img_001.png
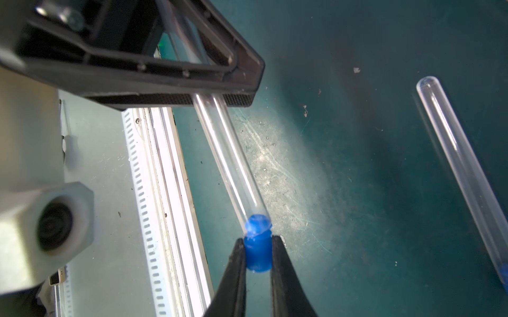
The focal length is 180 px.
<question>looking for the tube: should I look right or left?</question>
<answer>right</answer>
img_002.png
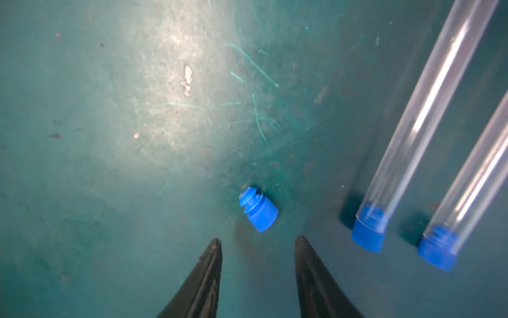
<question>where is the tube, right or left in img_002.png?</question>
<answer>right</answer>
